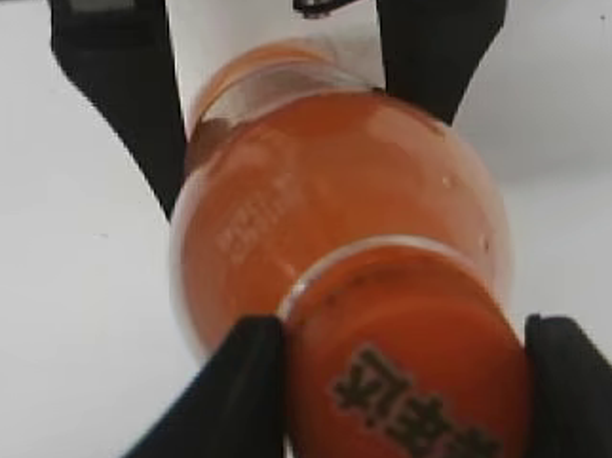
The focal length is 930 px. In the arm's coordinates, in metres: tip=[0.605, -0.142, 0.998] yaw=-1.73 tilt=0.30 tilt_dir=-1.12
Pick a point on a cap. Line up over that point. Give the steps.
Cap: pixel (409, 415)
Where the gripper would land: (407, 394)
Error right in the image ≈ -0.004 m
Error up in the image ≈ 0.004 m
Image right, in the arm's axes = (cos(yaw), sin(yaw)) = (cos(-1.73), sin(-1.73)) = (-0.159, -0.987)
Image up, in the arm's axes = (-sin(yaw), cos(yaw)) = (0.987, -0.159)
Move = error right × image right + error up × image up = -0.004 × (-0.159, -0.987) + 0.004 × (0.987, -0.159) = (0.005, 0.003) m
Target = tip + move = (0.605, -0.142) + (0.005, 0.003) = (0.610, -0.139) m
Length of the move = √(0.005² + 0.003²) = 0.006 m
Lined up before the move (within 0.02 m)? 0.006 < 0.02, so yes
